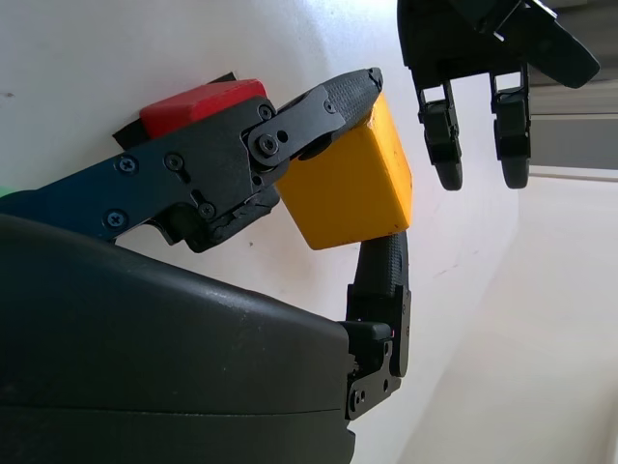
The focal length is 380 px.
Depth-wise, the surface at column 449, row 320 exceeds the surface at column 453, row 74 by 37.3cm.
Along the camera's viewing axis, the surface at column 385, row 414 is 51.5cm out.
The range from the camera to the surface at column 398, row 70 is 38.6cm.
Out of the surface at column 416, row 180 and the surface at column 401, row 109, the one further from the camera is the surface at column 416, row 180.
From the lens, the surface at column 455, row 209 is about 58.1cm away.
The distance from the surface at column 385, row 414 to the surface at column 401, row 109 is 39.4cm.
